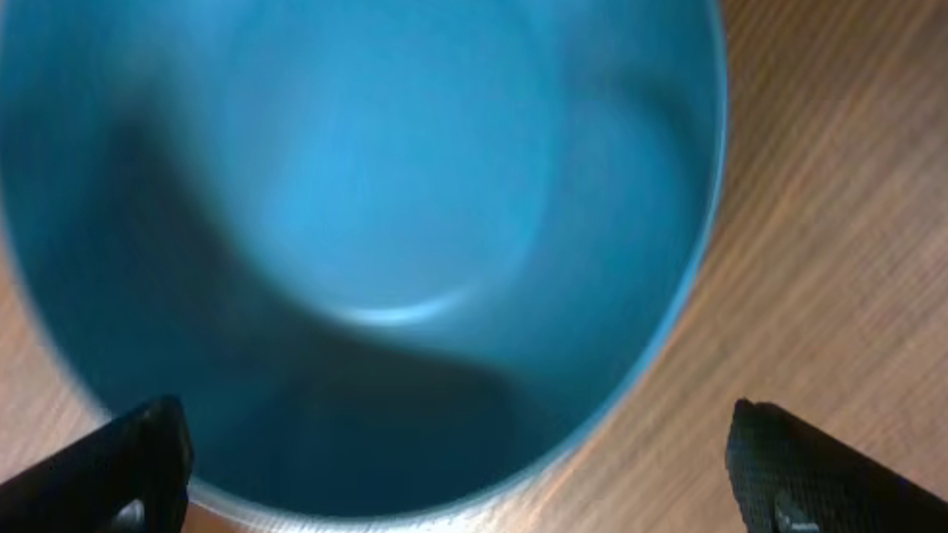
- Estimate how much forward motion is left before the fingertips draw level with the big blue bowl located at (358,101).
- Approx. 11.9 cm.
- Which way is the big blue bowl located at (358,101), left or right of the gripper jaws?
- Going by the photo, left.
